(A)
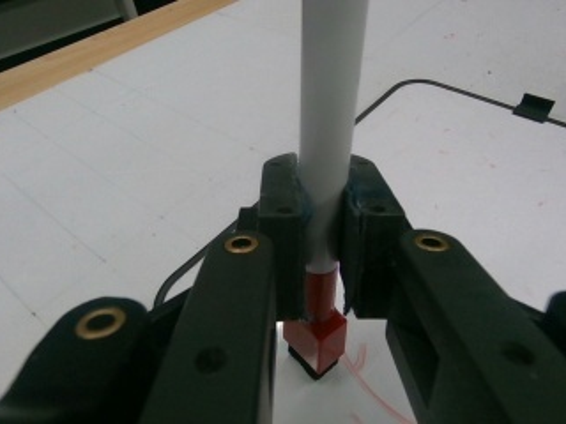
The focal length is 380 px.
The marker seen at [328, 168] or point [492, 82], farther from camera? point [492, 82]
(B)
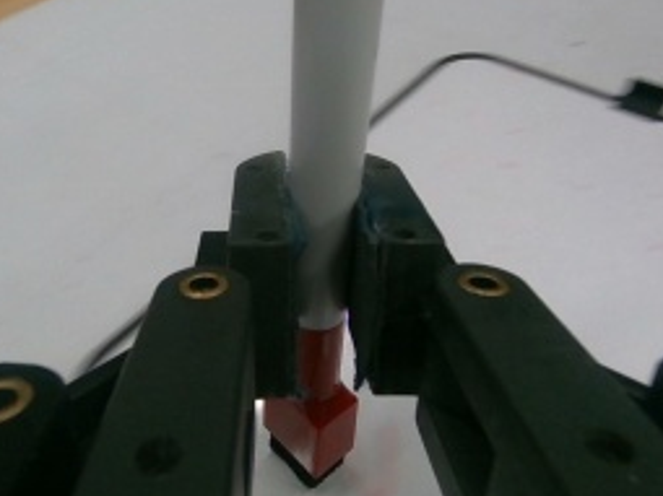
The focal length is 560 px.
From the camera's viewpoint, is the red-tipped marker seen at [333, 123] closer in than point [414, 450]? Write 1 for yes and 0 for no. 1
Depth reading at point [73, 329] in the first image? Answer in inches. roughly 2.3 in
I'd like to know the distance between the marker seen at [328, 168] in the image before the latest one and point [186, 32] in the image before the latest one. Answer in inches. roughly 10.6 in
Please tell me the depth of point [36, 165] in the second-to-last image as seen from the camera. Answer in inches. roughly 8.0 in
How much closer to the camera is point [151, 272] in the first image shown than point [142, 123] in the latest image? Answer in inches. 2.0 in
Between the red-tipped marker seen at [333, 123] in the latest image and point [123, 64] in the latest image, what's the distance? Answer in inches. roughly 7.2 in
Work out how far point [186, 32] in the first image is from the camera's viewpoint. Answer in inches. roughly 12.0 in
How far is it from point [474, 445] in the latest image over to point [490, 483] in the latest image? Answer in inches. roughly 0.4 in
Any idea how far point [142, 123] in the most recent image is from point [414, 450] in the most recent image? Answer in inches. roughly 5.9 in
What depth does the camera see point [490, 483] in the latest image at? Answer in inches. roughly 2.6 in
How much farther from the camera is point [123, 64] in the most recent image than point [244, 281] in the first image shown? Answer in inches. 6.6 in
